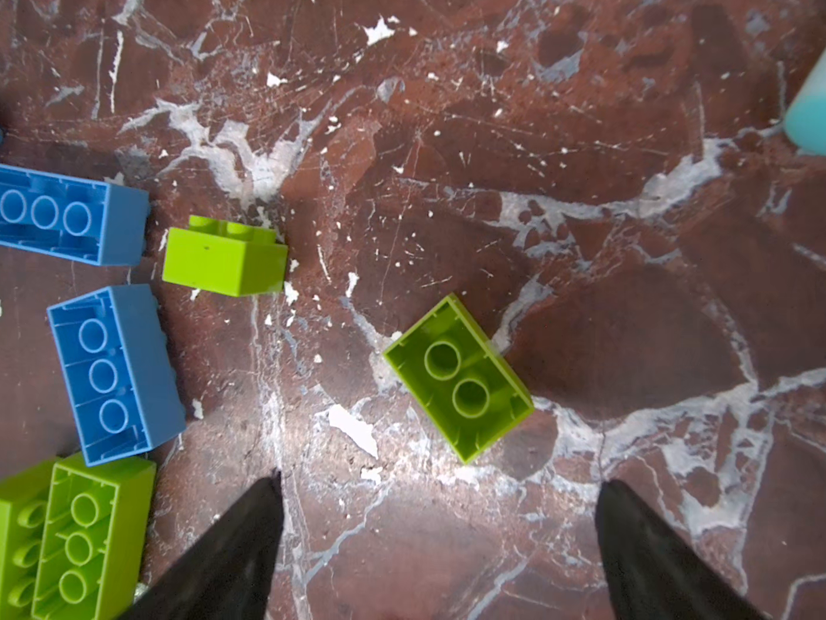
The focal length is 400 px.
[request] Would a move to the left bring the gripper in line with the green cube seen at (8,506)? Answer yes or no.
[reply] Yes
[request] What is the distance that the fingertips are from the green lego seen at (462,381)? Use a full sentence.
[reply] Measured from the fingertips, the green lego seen at (462,381) is 53 mm away.
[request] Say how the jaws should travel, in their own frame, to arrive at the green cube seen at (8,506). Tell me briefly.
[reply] It's 175 mm left, 69 mm down and 46 mm forward.
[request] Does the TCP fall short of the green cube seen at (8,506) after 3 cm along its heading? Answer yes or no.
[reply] Yes
